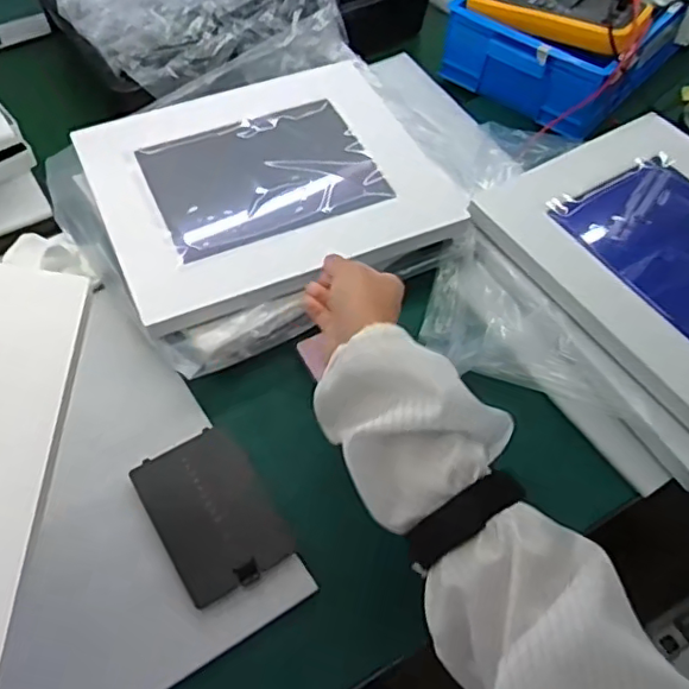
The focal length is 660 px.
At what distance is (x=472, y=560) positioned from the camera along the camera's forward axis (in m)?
0.347

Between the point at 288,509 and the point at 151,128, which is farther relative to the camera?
the point at 151,128

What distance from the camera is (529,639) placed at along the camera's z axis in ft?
1.011

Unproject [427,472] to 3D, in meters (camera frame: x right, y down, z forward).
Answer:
(0.046, 0.072, 0.372)

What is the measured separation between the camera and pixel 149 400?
0.545 meters

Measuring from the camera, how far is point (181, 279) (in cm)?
54.4

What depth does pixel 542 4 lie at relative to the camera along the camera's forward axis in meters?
0.717

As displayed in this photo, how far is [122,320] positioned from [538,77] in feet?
1.641

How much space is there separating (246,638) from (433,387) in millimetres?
225

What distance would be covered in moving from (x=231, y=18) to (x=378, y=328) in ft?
1.604

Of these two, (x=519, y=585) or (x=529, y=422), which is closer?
(x=519, y=585)

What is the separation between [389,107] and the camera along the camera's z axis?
0.699 m

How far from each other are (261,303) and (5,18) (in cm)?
62.7

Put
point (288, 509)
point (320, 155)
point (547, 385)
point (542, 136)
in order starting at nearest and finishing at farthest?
1. point (288, 509)
2. point (547, 385)
3. point (320, 155)
4. point (542, 136)

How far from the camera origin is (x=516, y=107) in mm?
774

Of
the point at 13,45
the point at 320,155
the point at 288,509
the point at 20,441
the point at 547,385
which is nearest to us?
the point at 20,441

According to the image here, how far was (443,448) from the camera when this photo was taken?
0.374 m

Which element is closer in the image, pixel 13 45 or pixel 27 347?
pixel 27 347

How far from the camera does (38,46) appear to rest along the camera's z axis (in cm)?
83.1

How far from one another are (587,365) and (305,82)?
397mm

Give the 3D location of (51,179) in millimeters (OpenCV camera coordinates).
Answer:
(-286, -160, 638)

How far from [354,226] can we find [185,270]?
15.3 centimetres

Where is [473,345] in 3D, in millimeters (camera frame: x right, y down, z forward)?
(109, 1, 569)
